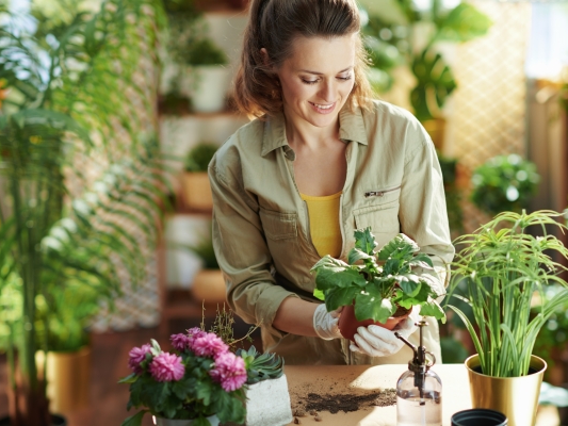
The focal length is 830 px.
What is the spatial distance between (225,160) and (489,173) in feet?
6.58

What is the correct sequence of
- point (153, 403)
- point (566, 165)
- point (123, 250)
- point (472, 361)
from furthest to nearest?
point (566, 165), point (123, 250), point (472, 361), point (153, 403)

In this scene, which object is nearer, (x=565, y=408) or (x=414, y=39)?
(x=565, y=408)

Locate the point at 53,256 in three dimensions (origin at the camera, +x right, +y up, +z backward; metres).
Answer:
(-0.75, -0.14, -2.75)

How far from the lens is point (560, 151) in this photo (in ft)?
13.9

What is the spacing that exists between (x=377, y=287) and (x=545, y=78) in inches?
127

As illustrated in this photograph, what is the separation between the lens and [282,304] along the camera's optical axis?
162cm

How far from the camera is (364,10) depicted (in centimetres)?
385

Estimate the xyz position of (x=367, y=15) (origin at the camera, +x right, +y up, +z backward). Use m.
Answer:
(0.38, 0.91, -3.85)

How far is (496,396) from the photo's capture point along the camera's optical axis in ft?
4.11

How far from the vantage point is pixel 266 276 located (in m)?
1.71

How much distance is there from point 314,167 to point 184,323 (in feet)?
10.2

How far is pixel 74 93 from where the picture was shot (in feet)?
8.65

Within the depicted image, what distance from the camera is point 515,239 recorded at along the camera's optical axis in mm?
1386

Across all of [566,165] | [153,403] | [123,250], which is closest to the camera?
[153,403]

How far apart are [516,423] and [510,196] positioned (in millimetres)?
2284

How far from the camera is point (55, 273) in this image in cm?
271

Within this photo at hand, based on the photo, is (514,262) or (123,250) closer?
(514,262)

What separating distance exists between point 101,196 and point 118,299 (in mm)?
1757

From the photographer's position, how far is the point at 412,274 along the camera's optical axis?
1235 millimetres

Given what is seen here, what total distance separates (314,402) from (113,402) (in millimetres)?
2468

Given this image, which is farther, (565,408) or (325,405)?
(565,408)

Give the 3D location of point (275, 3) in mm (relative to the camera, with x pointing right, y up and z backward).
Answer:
(-16, 398, -1587)
